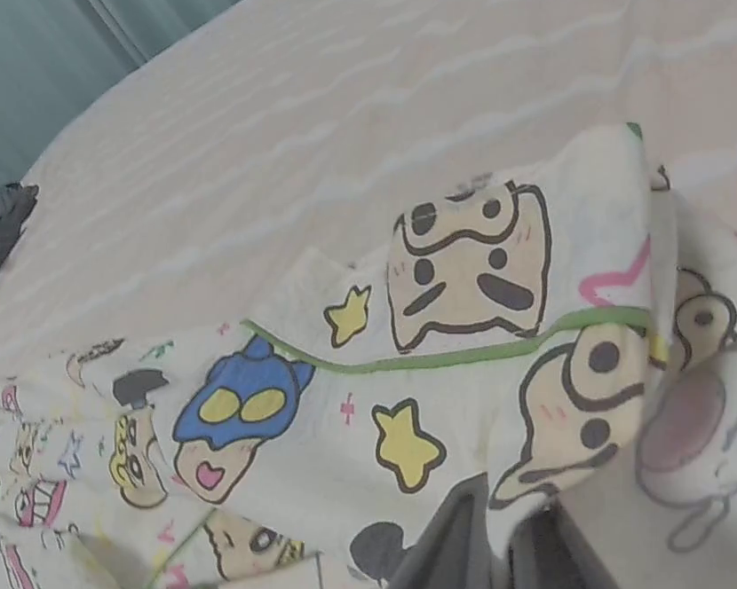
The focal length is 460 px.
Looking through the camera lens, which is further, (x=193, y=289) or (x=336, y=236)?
(x=193, y=289)

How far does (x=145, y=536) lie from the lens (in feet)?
0.502

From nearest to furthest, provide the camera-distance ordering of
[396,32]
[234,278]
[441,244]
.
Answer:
[441,244] < [234,278] < [396,32]

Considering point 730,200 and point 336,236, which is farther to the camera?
point 336,236

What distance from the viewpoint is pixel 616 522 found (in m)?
0.092

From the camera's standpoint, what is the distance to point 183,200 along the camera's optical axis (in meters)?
0.357

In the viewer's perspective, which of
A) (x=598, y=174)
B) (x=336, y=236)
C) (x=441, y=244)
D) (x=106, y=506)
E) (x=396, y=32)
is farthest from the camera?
(x=396, y=32)

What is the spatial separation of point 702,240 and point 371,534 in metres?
0.111

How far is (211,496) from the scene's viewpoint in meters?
0.125

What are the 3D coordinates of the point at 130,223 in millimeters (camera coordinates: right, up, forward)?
(-214, 58, 400)

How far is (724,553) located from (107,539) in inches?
7.87

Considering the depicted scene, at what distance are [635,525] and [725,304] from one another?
0.059 m

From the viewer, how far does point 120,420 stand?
0.541 feet

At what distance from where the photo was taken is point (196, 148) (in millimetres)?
425

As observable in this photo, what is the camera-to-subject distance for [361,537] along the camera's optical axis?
100 mm

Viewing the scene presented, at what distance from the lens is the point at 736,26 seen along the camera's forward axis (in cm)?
15.1

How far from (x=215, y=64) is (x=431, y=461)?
736 mm

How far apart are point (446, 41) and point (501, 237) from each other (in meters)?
0.255

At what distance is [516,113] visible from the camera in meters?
0.200

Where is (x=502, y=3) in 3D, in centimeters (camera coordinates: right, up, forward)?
(8.9, 21.3, 28.6)

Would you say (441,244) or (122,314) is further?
(122,314)

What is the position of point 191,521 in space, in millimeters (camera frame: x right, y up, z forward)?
(-60, -74, 145)

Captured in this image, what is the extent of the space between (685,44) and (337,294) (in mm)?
196
